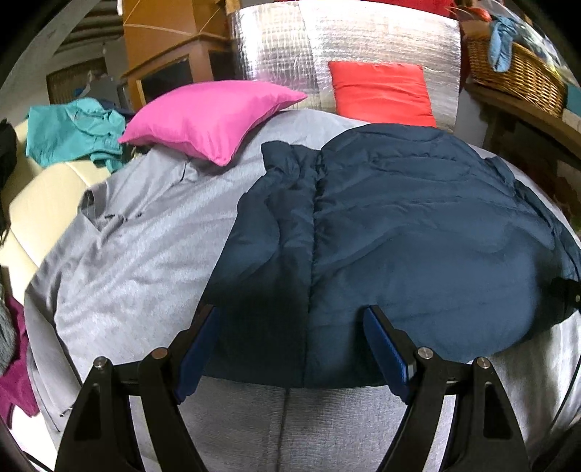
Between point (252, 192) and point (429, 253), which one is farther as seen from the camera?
point (252, 192)

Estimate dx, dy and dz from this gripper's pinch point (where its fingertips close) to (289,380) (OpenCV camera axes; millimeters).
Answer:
(0, 36, -24)

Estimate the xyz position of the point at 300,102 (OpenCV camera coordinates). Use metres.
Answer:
(0.045, -0.659, 0.847)

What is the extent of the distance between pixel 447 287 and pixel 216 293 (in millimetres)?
148

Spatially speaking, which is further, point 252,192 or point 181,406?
point 252,192

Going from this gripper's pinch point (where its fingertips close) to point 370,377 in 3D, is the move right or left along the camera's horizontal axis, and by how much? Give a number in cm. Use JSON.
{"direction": "right", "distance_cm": 4.2}

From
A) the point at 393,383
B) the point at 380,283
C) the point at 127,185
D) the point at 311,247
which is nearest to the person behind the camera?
the point at 393,383

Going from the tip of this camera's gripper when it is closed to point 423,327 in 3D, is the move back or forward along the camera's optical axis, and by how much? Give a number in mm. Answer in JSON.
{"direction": "back", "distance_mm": 28}

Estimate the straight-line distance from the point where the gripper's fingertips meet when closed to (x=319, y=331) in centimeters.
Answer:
2.4

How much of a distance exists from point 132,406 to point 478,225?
13.81 inches

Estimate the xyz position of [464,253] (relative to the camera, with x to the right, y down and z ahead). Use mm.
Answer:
(121, 3, 121)

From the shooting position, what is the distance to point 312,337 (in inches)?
4.54

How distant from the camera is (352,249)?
0.143 meters

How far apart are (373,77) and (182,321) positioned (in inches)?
37.57

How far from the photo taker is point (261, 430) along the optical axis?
0.402 ft

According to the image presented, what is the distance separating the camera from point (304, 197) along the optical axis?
0.657 feet

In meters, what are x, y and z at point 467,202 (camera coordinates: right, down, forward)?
(0.162, -0.043, 0.153)

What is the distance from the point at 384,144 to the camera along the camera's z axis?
0.217 m

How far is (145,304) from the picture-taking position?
8.35 inches

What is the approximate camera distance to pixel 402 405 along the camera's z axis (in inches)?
4.70

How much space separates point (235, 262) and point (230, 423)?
12.7 cm

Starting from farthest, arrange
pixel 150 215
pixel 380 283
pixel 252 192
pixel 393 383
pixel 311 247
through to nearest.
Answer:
pixel 150 215 → pixel 252 192 → pixel 311 247 → pixel 380 283 → pixel 393 383

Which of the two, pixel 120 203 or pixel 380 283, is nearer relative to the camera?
pixel 380 283

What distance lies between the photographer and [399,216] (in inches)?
6.08

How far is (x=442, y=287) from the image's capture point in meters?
0.112

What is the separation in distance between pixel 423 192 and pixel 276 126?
45.5 cm

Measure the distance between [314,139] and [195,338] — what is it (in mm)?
521
